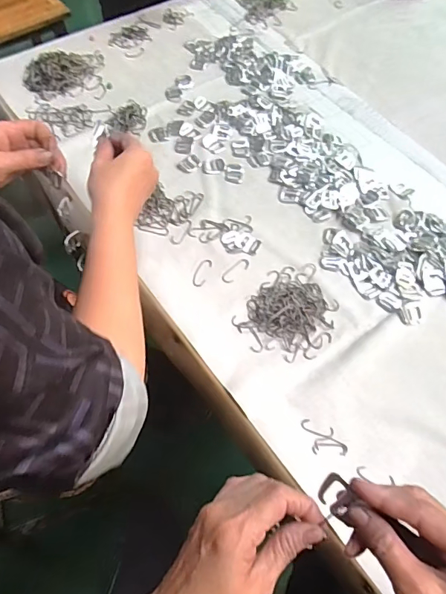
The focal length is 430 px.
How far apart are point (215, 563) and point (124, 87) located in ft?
2.411

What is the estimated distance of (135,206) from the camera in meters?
0.454

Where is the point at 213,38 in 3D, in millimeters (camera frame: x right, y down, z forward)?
(-18, -494, 832)

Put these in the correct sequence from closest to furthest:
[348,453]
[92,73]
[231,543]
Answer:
1. [231,543]
2. [348,453]
3. [92,73]

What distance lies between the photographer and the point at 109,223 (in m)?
0.428

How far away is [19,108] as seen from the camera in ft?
2.345

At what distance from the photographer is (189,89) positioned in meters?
0.748

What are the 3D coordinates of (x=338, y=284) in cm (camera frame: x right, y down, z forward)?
(14.7, -1.6, 55.1)

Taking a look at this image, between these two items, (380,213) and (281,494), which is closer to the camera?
(281,494)

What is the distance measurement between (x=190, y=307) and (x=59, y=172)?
0.220 meters

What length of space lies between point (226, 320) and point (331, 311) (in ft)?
0.426

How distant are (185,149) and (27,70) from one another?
0.336 m

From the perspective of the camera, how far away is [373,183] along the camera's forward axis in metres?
0.638

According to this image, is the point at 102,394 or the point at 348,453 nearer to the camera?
the point at 102,394

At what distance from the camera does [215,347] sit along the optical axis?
1.654 ft

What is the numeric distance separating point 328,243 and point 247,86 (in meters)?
0.355

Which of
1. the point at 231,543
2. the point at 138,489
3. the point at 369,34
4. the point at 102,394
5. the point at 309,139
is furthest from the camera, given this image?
the point at 138,489

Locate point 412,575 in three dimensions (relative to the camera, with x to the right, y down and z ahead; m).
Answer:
(0.105, 0.154, 0.241)

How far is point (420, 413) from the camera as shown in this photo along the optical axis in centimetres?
47.3

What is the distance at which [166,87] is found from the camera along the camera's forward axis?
755mm

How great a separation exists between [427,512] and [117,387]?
0.216m

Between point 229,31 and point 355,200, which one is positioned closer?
point 355,200

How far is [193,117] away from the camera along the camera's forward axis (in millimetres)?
712
